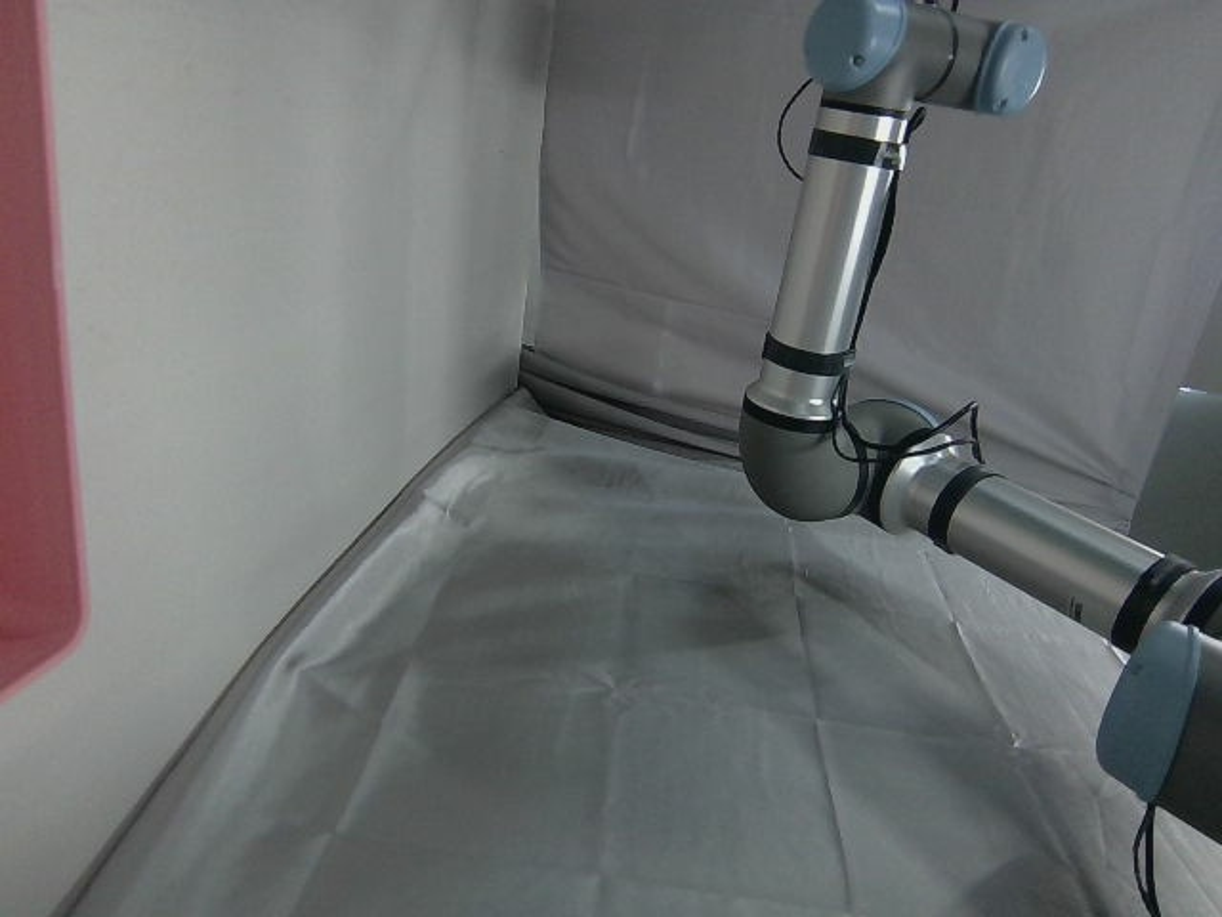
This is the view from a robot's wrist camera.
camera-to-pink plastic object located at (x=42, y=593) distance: 0.324m
